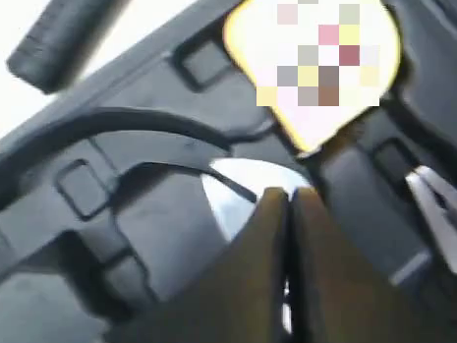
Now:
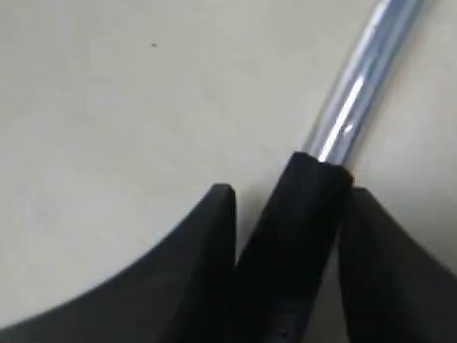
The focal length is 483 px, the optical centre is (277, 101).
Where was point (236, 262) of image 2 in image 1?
on the gripper
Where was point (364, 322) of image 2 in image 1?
on the gripper
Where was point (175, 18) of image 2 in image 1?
out of view
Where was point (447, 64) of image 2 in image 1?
out of view
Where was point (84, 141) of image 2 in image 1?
out of view
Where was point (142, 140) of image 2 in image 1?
out of view
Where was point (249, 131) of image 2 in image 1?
out of view
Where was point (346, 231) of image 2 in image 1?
on the gripper
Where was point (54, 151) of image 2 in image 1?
out of view
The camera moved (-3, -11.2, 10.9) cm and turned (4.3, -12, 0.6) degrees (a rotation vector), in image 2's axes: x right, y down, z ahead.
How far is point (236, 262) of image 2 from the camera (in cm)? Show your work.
Same point in image 1: it moves with the camera, so can't triangulate
Estimated depth: about 12.4 cm
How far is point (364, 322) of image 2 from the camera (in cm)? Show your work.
Same point in image 1: it moves with the camera, so can't triangulate
Estimated depth: about 9.1 cm
